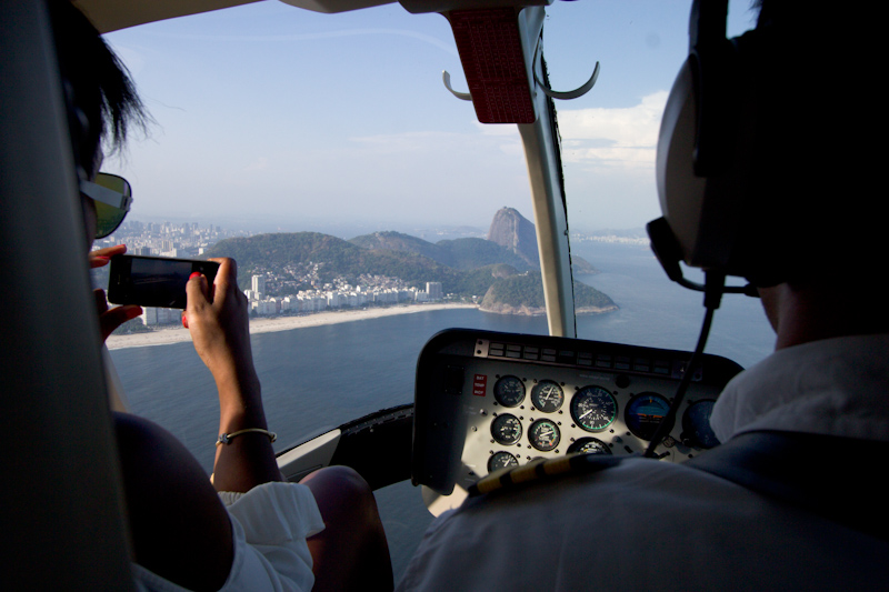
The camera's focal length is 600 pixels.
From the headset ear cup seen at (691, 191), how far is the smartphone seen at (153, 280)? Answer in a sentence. As the crow flies, the headset ear cup seen at (691, 191) to the smartphone seen at (153, 280) is 0.516 meters.
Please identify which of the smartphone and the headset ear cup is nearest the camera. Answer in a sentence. Of the smartphone and the headset ear cup, the one in front from the camera's view is the headset ear cup.
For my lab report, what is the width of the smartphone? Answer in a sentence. Width-wise, the smartphone comes in at 0.050 meters.
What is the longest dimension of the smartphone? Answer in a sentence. The span of the smartphone along its longest direction is 0.110 meters.
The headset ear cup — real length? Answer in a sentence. The longest side of the headset ear cup is approximately 0.119 meters.
